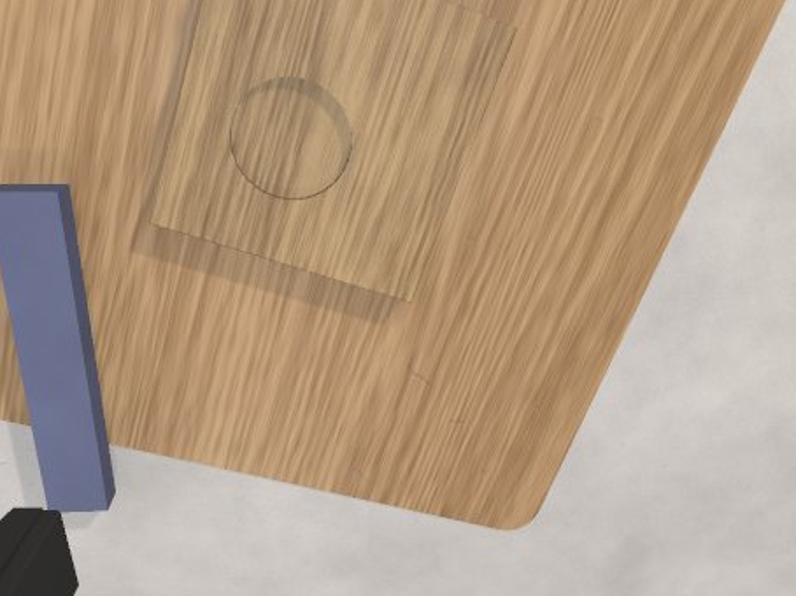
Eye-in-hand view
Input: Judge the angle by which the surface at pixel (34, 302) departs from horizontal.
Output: 0°
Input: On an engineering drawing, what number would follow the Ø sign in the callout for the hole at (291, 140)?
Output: 1.5 in
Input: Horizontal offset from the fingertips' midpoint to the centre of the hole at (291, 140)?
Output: 1.6 in
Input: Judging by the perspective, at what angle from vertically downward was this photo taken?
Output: 21°
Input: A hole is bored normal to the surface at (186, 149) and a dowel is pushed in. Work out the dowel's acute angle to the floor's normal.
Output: 0°
